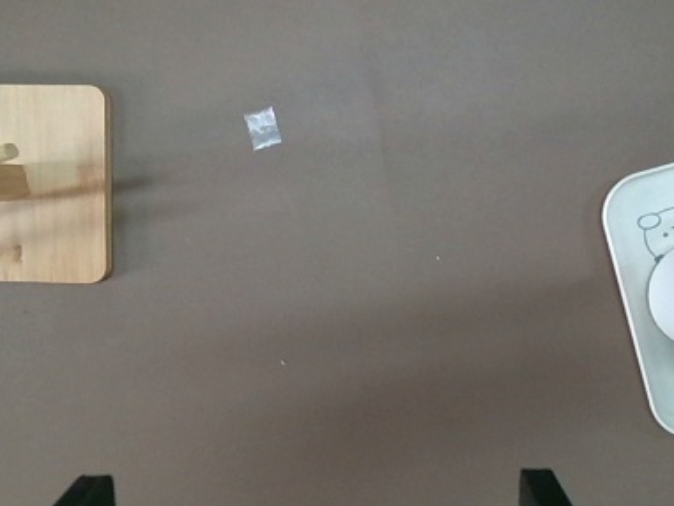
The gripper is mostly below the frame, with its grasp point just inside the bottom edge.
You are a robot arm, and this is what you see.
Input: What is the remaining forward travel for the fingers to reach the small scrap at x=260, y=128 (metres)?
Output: 0.399 metres.
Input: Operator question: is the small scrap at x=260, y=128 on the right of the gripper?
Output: No.
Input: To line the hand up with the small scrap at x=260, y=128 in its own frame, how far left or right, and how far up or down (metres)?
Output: Left: 0.074 metres and up: 0.109 metres.
